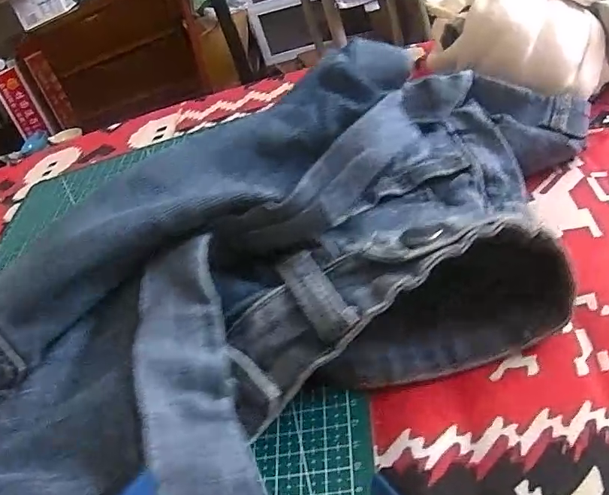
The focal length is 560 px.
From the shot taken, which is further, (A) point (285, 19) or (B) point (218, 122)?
(A) point (285, 19)

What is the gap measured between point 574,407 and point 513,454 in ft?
0.112

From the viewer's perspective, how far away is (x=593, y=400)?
202 mm

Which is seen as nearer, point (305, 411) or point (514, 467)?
point (514, 467)

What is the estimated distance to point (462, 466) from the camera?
0.650 feet

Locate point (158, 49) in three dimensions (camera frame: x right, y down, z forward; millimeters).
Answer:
(-467, -673, 1740)

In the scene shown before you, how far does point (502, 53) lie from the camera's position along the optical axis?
0.356 m

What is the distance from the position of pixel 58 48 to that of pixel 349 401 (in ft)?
6.205

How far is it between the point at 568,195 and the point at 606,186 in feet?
0.087

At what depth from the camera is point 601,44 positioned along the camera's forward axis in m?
0.360

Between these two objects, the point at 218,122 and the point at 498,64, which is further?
the point at 218,122

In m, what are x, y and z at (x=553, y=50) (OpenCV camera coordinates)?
(0.173, -0.144, 0.349)

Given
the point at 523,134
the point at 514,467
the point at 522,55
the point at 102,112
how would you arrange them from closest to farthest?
1. the point at 514,467
2. the point at 523,134
3. the point at 522,55
4. the point at 102,112

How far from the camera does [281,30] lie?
1.902 metres

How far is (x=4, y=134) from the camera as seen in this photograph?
2145 millimetres

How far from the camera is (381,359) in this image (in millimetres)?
236

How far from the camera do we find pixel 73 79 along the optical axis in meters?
1.799

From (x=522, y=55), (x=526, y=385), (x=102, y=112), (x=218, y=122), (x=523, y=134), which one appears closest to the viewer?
(x=526, y=385)

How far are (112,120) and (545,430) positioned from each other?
1.914 m

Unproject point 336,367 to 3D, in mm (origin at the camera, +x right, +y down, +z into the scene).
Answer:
(14, 52, 237)

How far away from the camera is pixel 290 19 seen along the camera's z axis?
1.882 meters
